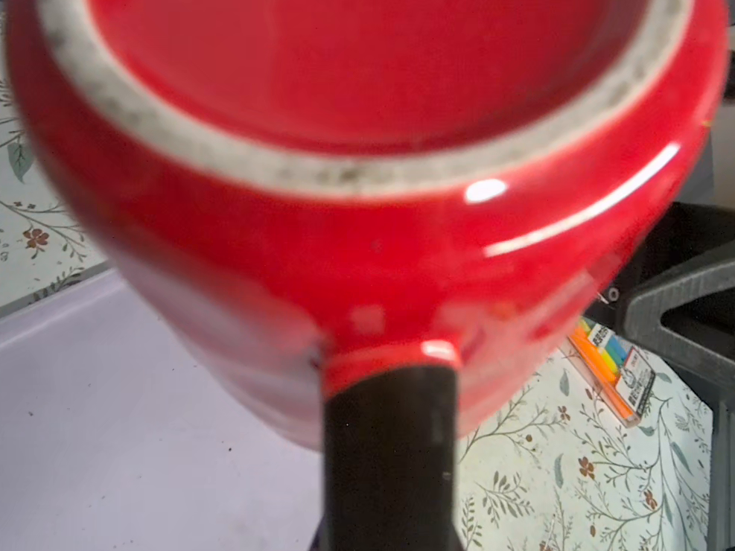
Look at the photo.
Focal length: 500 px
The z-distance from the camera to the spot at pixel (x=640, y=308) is 17.2 cm.
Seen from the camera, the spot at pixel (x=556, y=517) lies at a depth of 39.2 cm.
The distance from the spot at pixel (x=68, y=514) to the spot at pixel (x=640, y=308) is 25.8 cm.
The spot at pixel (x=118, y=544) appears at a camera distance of 24.4 cm.
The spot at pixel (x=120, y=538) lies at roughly 24.5 cm from the camera.
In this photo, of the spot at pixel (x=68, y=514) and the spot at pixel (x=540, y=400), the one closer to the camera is the spot at pixel (x=68, y=514).
